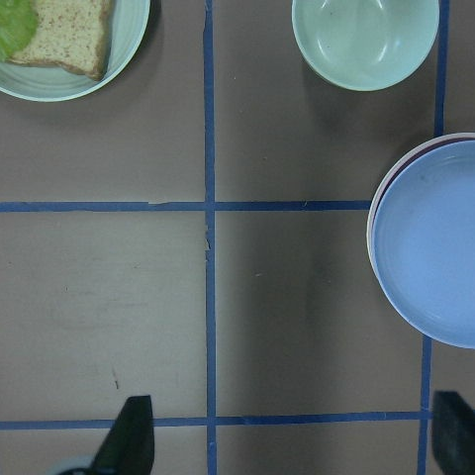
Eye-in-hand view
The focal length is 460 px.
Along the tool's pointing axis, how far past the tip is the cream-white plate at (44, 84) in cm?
roughly 31.3 cm
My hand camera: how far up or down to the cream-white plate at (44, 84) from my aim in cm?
17.9 cm up
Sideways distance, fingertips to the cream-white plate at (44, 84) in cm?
22.1 cm to the left
